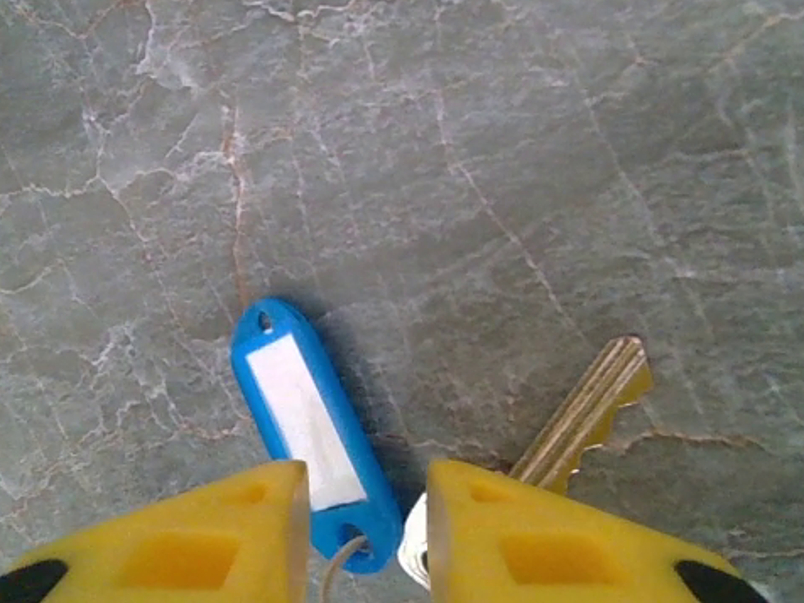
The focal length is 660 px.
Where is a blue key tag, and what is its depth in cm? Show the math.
Location: (289, 384)
Endpoints: (251, 307), (377, 569)
Span in the image = √((377 - 251)² + (569 - 307)²) = 291 px
Physical span ≈ 4.8 cm
Distance from the camera = focal length · physical span / span in the image = 660 · 4.8 / 291 = 10.9 cm
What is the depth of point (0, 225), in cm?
14.4
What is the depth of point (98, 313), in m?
0.134
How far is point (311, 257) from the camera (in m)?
0.111
